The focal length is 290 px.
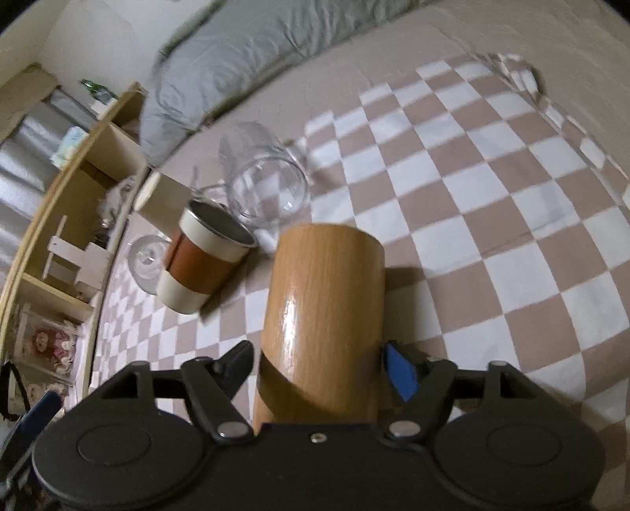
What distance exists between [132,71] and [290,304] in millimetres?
1433

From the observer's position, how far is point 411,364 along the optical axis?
0.333 feet

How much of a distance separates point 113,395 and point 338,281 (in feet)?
0.326

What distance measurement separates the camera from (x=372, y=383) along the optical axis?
12.4 centimetres

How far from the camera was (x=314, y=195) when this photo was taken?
271 millimetres

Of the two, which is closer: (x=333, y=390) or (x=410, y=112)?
(x=333, y=390)

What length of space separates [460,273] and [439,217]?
4.5 centimetres

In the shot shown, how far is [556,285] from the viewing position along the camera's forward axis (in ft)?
0.428

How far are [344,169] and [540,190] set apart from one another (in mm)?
174

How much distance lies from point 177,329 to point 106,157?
1.077 m

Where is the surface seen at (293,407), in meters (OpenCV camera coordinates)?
(-0.011, 0.055, 0.111)

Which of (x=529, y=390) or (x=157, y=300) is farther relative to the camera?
(x=157, y=300)

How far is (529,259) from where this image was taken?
0.145m

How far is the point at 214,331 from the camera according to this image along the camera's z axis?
0.272 m

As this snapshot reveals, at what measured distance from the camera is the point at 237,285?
0.910ft

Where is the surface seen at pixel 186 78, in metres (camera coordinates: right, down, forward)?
(-0.428, -0.614, 0.703)

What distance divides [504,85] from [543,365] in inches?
9.93

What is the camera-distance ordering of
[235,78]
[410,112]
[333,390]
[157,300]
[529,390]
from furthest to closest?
[235,78] → [157,300] → [410,112] → [333,390] → [529,390]

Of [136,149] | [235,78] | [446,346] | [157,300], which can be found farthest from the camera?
[136,149]

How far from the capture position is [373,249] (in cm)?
14.2

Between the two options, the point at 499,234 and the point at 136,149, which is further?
the point at 136,149

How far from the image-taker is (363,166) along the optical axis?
9.95 inches

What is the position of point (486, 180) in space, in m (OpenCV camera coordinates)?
(0.118, -0.067, 0.180)
